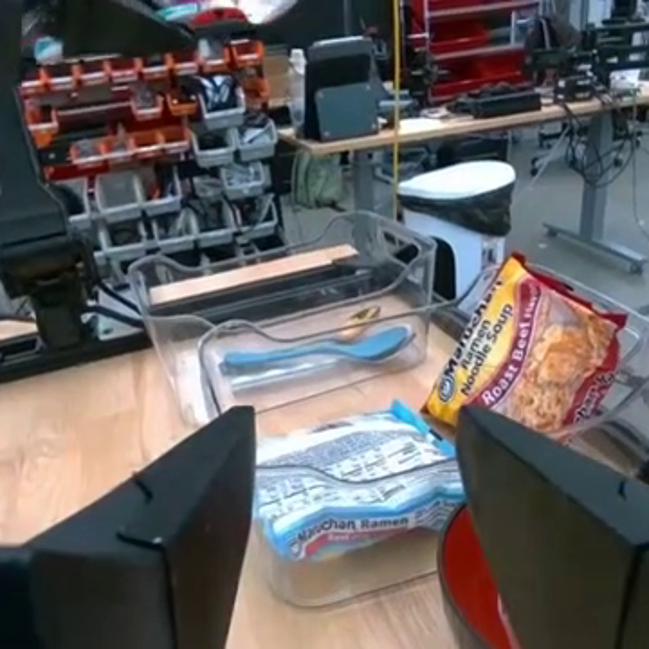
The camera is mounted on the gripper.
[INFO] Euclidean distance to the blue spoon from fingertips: 42.2 cm
